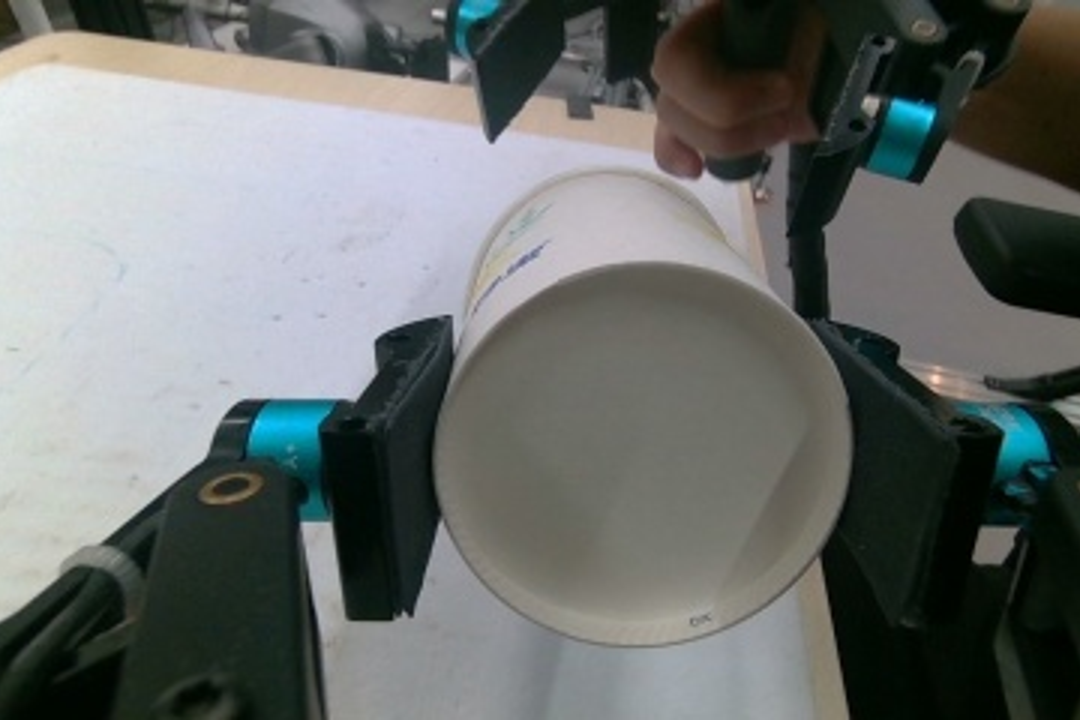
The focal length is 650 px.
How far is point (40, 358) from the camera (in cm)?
25.9
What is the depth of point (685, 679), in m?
0.19
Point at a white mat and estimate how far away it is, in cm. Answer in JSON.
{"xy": [142, 256], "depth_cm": 31.5}
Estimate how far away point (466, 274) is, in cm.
33.0
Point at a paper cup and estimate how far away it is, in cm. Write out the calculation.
Location: (640, 451)
Edge pixels: (465, 558), (771, 292)
Size in pixels = √((771 − 465)² + (558 − 292)²) = 405 px
Physical size ≈ 5.2 cm
Distance from the camera = focal length × physical size / size in pixels = 650 × 5.2 / 405 = 8.3 cm
